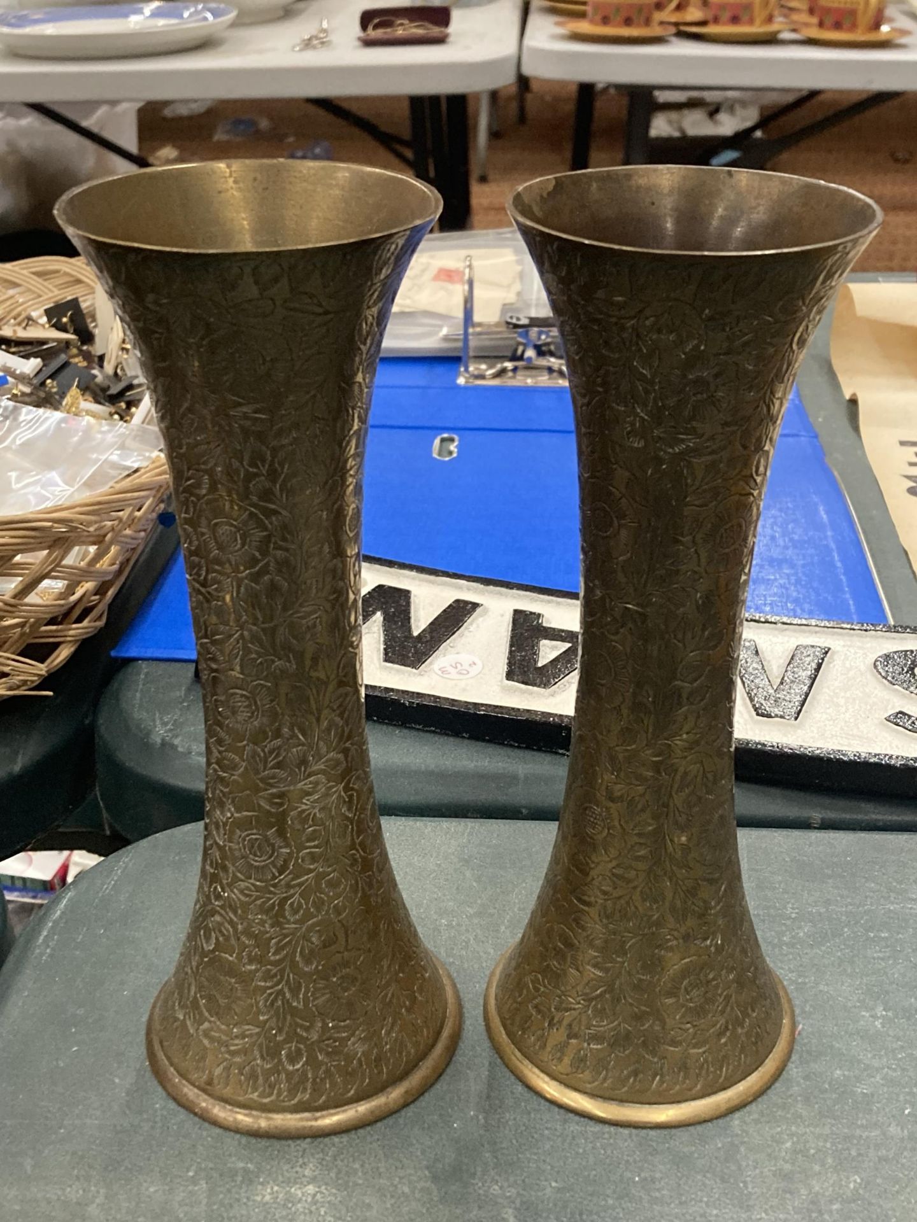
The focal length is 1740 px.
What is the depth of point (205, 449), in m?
0.759
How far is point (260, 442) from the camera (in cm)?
75.2
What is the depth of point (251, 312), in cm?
72.3
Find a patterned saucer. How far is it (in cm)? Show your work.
Pixel: (616, 32)
Edges: (558, 23), (676, 32)
Size in the image = sqrt((676 - 558)^2 + (32 - 23)^2) = 118 px
Physical size: about 14.0 cm
Distance = focal length * physical size / size in the image = 1740 * 14.0 / 118 = 206.4 cm
